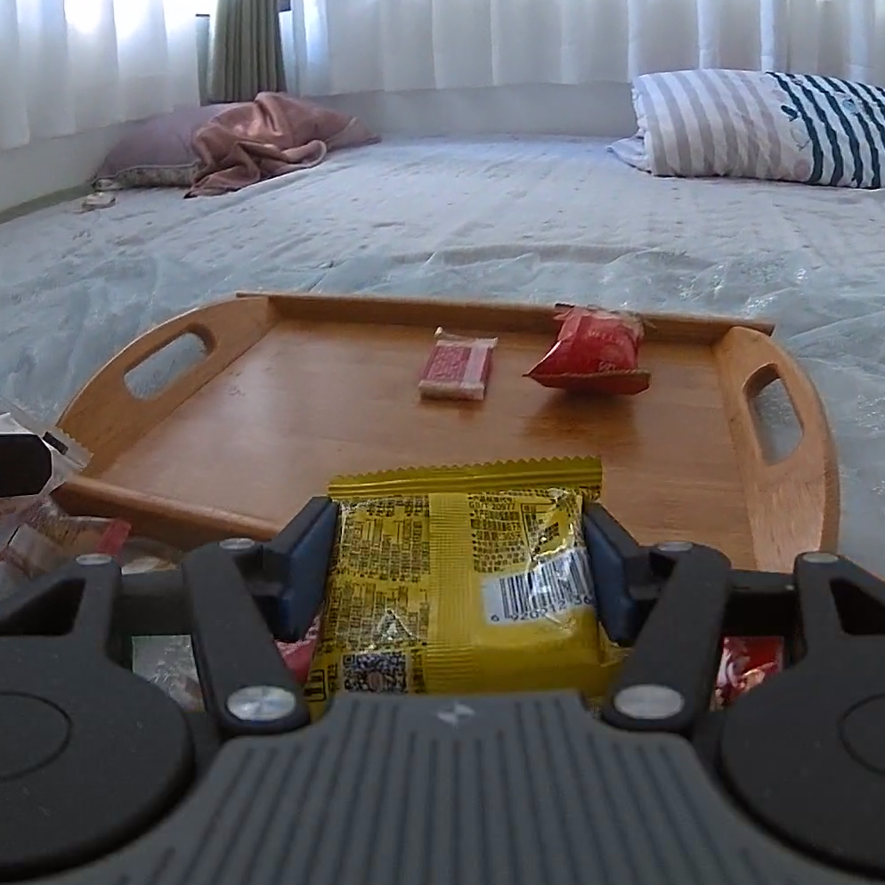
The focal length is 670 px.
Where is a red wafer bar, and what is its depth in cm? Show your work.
Position in the image: (458, 366)
Edges: (426, 360), (488, 375)
Size in pixels = √((488 − 426)² + (375 − 360)²) = 64 px
Real size ≈ 3.7 cm
Depth = focal length × real size / size in pixels = 670 × 3.7 / 64 = 38.7 cm
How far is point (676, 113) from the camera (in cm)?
114.2
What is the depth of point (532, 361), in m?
0.392
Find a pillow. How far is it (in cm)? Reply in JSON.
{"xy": [755, 125], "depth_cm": 110.2}
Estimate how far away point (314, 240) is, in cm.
72.0
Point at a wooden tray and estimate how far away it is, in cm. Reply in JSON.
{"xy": [299, 393], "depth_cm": 36.5}
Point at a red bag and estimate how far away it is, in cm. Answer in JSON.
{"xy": [596, 345], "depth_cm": 33.9}
